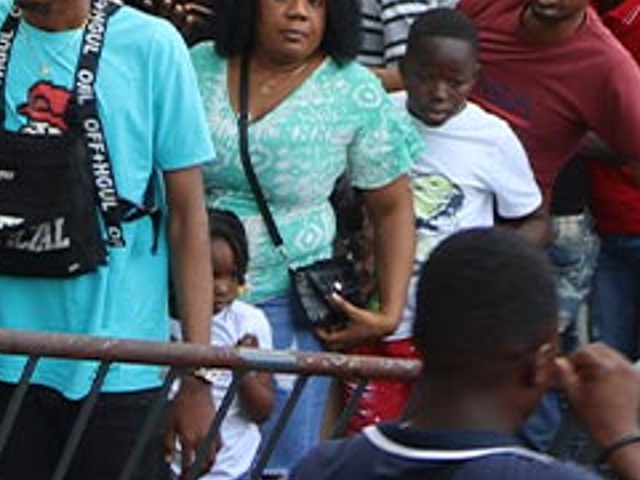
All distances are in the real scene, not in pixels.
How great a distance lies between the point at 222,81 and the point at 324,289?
59 centimetres

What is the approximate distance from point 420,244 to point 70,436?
160 centimetres

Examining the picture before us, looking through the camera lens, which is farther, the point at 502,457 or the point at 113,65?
the point at 113,65

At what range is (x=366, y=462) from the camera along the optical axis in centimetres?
325

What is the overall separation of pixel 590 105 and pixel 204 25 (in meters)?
1.21

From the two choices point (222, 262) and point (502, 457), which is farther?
point (222, 262)

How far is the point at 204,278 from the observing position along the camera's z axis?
16.3 feet

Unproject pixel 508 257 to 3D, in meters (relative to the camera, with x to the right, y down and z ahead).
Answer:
(0.29, 0.03, 3.36)

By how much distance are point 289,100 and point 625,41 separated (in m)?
1.57

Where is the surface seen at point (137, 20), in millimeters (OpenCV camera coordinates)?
(-409, -493, 4946)

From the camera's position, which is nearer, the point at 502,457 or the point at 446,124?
the point at 502,457

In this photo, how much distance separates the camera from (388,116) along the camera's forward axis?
559 cm

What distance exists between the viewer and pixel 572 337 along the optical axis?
6735 millimetres

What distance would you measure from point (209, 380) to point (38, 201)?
622 mm

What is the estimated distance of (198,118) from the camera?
194 inches

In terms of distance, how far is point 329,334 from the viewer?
18.4 feet

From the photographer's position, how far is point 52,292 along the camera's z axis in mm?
4896

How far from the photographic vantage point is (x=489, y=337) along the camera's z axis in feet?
10.8

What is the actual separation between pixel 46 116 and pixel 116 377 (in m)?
0.59

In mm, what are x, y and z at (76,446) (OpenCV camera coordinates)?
(-501, 425, 4576)

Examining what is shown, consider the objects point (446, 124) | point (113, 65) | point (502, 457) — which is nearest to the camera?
point (502, 457)

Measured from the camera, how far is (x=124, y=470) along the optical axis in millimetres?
4672

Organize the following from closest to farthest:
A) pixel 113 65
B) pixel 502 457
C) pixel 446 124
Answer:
pixel 502 457, pixel 113 65, pixel 446 124
